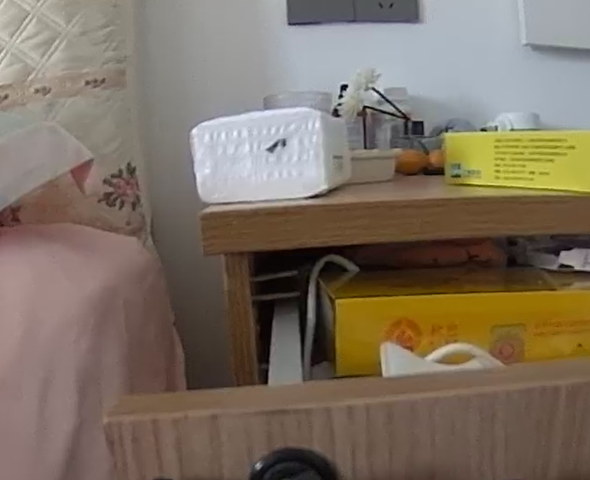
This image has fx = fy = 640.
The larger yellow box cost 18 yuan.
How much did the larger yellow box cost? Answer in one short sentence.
The larger yellow box cost 18 yuan.
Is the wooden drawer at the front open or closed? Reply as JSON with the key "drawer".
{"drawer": "open"}
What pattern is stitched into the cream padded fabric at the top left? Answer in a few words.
A quilted diamond pattern
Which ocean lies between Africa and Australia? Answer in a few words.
The Indian Ocean
Find the real distance, not the image one, between the surface at (334, 16) and the nightstand near (479, 212). Measure in mm. Roughly is fine. Number only.
499
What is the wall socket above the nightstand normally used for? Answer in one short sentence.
It is used to plug in electrical devices for power.
